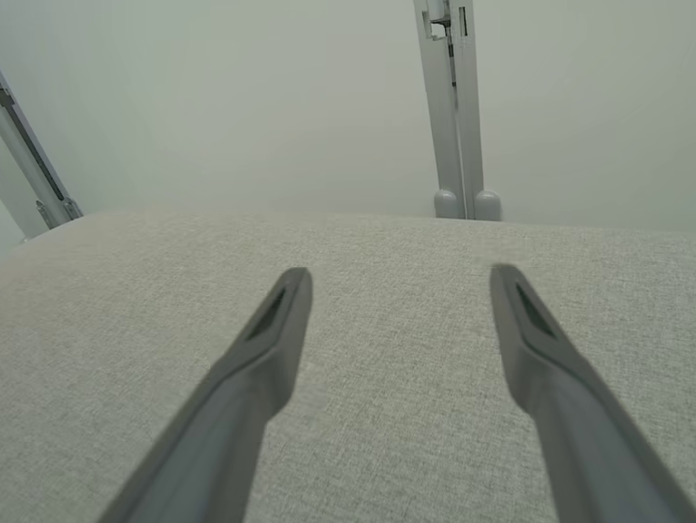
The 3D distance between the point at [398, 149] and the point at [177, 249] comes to 40.9 cm.
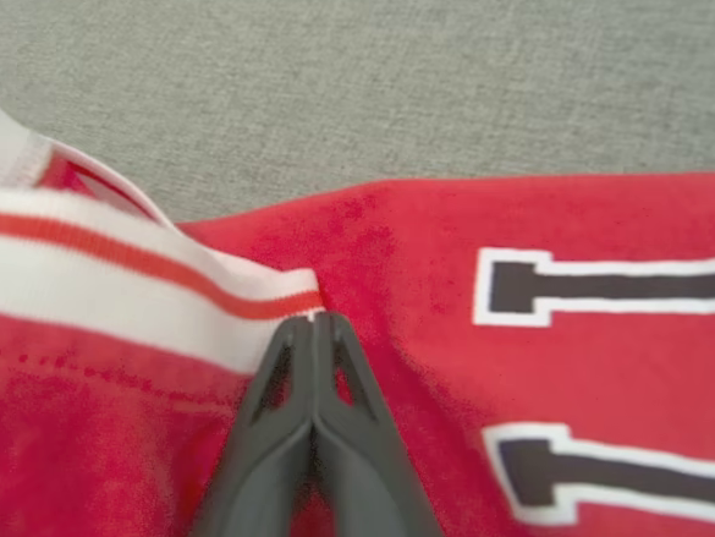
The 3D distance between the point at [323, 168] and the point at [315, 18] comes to 5.9 cm.
